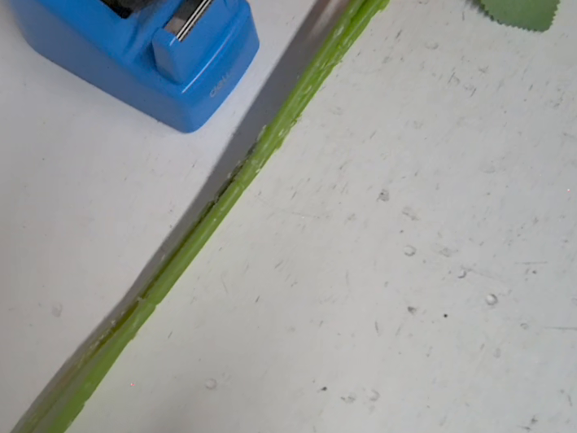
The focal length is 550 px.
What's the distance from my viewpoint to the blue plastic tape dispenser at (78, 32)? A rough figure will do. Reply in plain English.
It's about 22 centimeters away.

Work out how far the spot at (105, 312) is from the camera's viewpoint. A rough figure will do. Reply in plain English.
Close to 21 centimeters.

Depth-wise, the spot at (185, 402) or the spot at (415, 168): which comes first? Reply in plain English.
That's the spot at (185, 402).

